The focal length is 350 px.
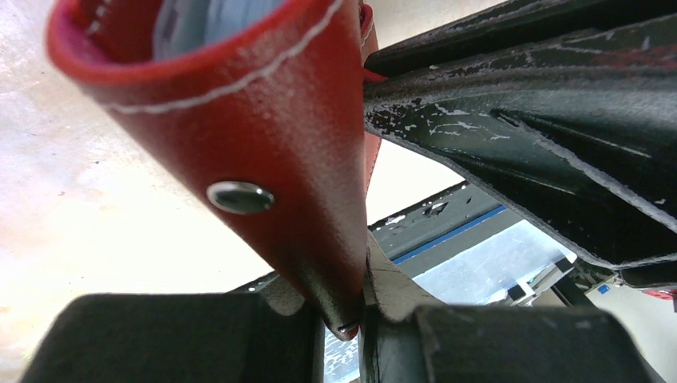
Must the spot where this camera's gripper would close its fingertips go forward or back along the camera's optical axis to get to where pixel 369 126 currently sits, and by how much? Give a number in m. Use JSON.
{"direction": "back", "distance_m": 0.059}

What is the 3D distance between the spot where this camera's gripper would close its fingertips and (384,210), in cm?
6.2

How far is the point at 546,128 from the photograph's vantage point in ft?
0.224

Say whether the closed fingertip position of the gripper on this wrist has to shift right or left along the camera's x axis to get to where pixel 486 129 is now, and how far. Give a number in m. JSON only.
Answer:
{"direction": "right", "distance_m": 0.032}

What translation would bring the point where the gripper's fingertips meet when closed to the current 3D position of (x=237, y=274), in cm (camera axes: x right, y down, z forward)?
(-5.7, 2.5, 3.5)

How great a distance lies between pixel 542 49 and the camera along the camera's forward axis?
6.2 centimetres

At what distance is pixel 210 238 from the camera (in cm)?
14.9

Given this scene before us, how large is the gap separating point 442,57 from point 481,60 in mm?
10

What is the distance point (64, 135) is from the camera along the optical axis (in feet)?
0.290

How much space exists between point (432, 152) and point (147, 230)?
10.7 cm

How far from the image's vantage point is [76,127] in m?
0.088

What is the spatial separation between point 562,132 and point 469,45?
2.6 cm

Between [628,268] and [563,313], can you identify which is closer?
[563,313]

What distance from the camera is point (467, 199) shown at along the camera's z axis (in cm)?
24.4

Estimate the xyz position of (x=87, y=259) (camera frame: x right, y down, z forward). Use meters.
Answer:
(-0.094, 0.025, 0.125)

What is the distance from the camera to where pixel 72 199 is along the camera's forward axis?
4.08 inches

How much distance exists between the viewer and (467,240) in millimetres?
301

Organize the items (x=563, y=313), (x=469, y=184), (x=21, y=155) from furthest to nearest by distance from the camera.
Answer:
(x=469, y=184), (x=21, y=155), (x=563, y=313)

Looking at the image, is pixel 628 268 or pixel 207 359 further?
pixel 628 268

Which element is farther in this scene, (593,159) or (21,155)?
(21,155)

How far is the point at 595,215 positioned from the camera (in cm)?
8.5

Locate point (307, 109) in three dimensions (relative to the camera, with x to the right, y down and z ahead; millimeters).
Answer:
(-4, -10, 42)

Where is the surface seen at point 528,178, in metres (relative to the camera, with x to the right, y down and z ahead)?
(0.047, -0.003, 0.088)

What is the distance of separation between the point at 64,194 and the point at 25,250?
0.029 meters

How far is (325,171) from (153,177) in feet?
0.278

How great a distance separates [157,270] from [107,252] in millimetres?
26

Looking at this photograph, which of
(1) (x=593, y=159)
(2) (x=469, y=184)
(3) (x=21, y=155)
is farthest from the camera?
(2) (x=469, y=184)
